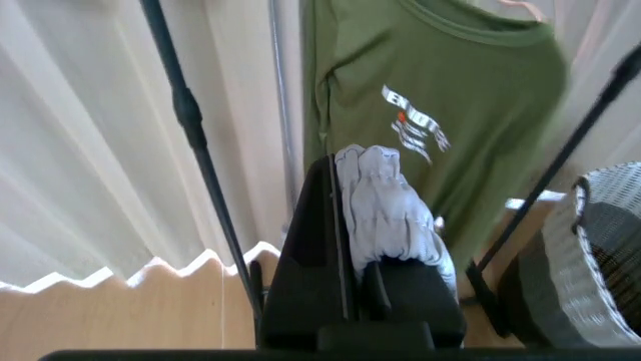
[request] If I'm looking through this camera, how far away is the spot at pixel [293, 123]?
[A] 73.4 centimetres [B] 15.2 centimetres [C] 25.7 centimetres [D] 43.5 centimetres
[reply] A
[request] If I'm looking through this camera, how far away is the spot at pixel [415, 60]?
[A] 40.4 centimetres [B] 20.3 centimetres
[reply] A
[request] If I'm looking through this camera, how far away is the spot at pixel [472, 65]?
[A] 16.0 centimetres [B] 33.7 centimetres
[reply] B
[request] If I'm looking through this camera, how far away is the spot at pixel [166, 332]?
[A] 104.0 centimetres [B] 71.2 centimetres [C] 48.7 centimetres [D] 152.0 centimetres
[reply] A
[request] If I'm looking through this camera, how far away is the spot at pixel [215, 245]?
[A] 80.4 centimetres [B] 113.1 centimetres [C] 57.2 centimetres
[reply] B
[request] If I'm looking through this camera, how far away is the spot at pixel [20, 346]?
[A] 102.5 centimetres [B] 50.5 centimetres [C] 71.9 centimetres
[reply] A
